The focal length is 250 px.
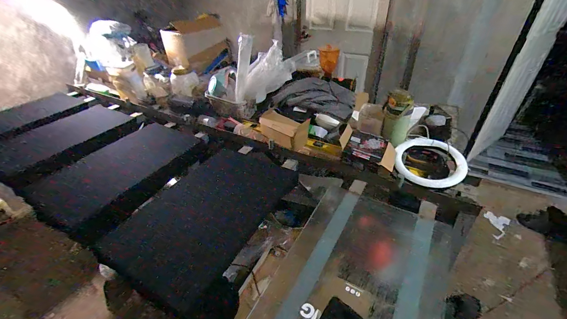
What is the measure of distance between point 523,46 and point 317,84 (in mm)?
1556

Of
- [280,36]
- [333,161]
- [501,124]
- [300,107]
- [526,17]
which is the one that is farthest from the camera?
[280,36]

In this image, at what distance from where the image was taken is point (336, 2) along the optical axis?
7.249 ft

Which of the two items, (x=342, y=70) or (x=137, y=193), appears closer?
(x=137, y=193)

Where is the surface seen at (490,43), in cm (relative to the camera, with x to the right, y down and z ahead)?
(137.0, -77.0, 166.2)

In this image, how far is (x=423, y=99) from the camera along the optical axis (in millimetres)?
2069

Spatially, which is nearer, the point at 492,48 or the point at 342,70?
the point at 492,48

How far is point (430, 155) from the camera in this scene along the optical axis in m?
0.967

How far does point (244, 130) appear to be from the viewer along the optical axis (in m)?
1.222

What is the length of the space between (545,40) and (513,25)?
32.0cm

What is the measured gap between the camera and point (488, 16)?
1610 millimetres

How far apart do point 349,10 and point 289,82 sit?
138.6 centimetres

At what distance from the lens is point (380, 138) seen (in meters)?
0.969

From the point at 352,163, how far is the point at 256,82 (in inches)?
26.49

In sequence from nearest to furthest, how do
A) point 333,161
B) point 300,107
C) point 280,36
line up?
1. point 333,161
2. point 300,107
3. point 280,36

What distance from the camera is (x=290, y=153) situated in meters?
1.112

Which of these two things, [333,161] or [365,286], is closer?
[365,286]

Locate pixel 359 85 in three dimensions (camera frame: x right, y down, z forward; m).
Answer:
(0.697, -0.676, 2.309)

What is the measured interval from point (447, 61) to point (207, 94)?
1763 millimetres

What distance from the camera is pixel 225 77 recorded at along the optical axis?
4.590 feet

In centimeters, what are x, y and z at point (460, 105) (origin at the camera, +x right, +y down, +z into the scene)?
(133.8, -40.5, 189.7)

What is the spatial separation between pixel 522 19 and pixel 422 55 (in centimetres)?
57.8

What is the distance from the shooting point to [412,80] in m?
2.094
